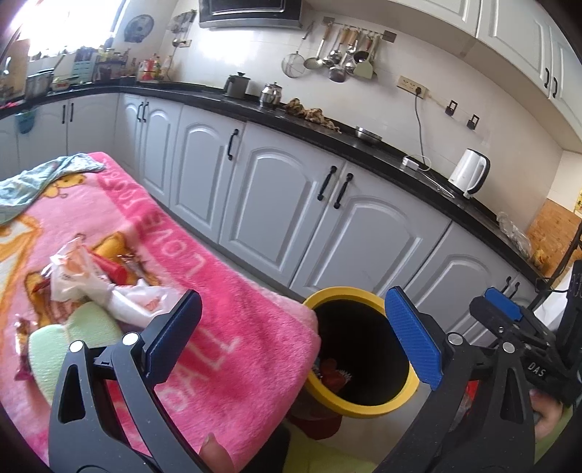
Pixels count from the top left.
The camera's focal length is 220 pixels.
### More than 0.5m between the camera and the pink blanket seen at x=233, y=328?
no

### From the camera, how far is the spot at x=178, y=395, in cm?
Roughly 15.6cm.

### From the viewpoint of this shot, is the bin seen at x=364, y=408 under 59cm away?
yes

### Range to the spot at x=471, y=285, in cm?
The camera is 60.2cm from the spot at x=471, y=285.

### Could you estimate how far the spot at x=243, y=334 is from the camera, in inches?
About 9.4in from the camera.

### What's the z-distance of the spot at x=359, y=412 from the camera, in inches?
Roughly 9.1in.

